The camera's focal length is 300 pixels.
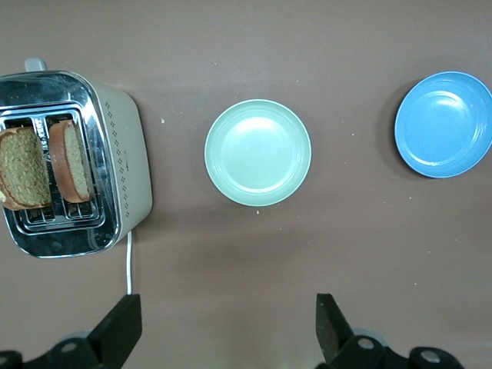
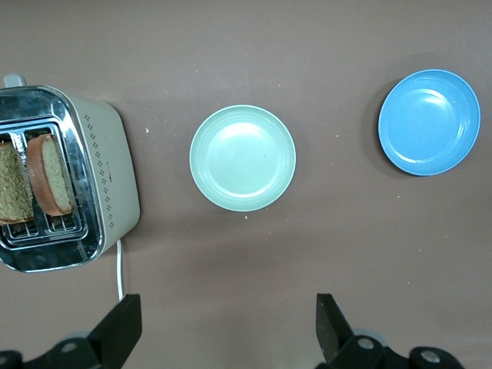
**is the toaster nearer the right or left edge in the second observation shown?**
left

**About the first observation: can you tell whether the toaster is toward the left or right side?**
left

